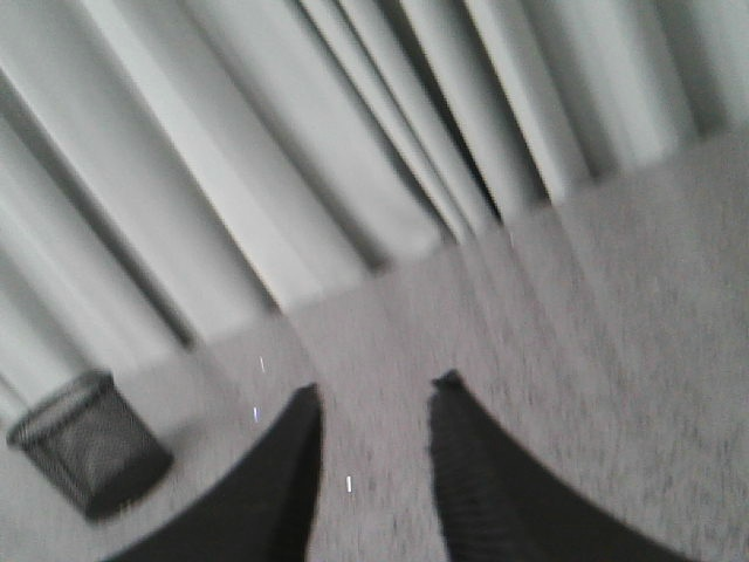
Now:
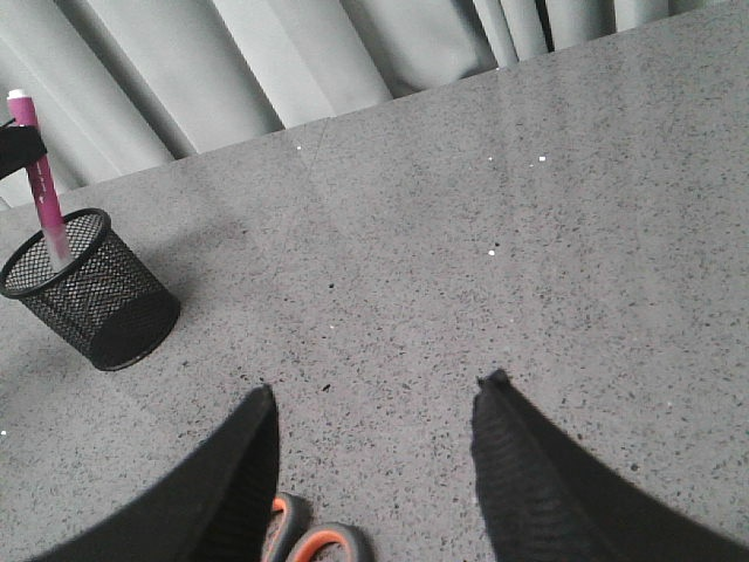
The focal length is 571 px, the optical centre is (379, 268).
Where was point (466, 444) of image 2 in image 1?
[423, 517]
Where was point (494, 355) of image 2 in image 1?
hidden
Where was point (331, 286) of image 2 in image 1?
hidden
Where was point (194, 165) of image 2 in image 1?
[202, 353]
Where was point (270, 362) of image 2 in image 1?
hidden
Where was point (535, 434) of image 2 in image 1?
on the gripper
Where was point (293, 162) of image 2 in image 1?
[286, 333]
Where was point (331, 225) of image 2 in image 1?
[315, 372]
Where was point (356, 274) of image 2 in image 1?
[333, 404]
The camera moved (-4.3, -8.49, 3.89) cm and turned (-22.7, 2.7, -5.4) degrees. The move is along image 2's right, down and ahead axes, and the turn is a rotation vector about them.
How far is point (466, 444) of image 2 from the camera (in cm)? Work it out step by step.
Same point in image 1: (423, 517)
Lens distortion: small
Corrected for the turn = (423, 517) rotated by (22.7, -2.7, 5.4) degrees = (382, 278)
Parallax in y = 278 - 444 = -166 px
Pixels from centre = 278 - 268 = 10 px
Depth = (focal length · move down - pixels from centre · move ahead) / parallax = (571 · (-8.49) - 10 · 3.89) / (-166) = (-4847.79 - 38.9) / (-166) = -4886.69 / (-166) = 29.4 cm
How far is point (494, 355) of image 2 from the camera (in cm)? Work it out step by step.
Same point in image 1: hidden, so can't triangulate
Depth by eye ≈ 32.6 cm
